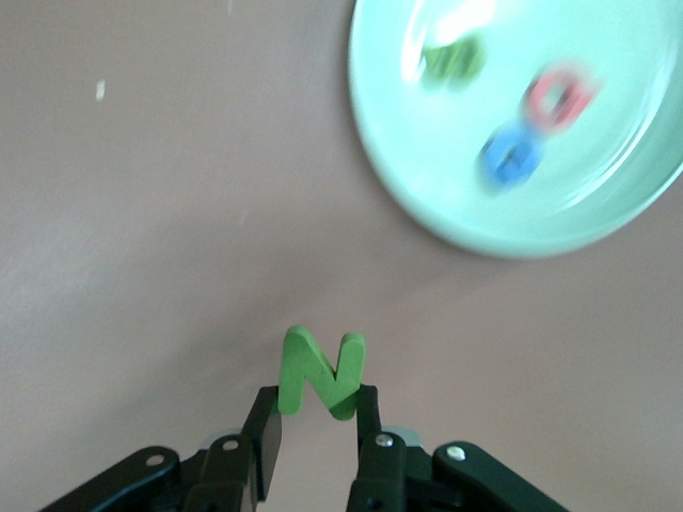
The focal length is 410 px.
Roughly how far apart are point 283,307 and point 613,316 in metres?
0.21

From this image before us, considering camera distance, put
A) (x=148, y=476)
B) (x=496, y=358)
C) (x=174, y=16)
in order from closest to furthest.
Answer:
1. (x=148, y=476)
2. (x=174, y=16)
3. (x=496, y=358)

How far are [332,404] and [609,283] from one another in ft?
0.69

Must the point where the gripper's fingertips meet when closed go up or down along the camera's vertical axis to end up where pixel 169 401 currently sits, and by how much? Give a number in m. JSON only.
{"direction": "down", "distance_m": 0.031}

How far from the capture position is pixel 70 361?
24.7 cm

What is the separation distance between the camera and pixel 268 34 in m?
0.21

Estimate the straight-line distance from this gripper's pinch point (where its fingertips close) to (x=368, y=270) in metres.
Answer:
0.10

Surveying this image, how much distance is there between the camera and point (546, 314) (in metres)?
0.26

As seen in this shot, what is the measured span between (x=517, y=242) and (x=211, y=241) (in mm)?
172

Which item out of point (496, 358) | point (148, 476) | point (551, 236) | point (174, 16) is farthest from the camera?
point (496, 358)

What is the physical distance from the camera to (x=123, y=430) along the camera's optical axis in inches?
10.24

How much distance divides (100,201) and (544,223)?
0.821 feet

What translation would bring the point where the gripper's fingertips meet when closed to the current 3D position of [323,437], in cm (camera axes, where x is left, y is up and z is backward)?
(0.2, -6.0, -10.9)

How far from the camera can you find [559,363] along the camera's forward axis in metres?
0.27

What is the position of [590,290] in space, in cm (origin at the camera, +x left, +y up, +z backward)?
(-15.8, -2.1, -26.3)

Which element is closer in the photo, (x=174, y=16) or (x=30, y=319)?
(x=174, y=16)

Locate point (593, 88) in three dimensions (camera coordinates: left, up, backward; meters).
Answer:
(-0.140, 0.095, -0.229)

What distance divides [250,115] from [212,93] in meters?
0.02

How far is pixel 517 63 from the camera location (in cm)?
22.4

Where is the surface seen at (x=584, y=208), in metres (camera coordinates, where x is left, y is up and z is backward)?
(-0.139, 0.028, -0.237)

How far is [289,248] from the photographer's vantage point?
241 millimetres

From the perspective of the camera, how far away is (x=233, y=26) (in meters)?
0.21

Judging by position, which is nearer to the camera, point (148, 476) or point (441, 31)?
point (148, 476)

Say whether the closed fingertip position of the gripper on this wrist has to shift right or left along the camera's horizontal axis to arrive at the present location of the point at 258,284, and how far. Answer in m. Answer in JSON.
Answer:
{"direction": "left", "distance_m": 0.040}

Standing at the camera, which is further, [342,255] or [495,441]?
[495,441]

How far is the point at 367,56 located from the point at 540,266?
0.529 ft

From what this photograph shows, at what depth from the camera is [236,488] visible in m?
0.09
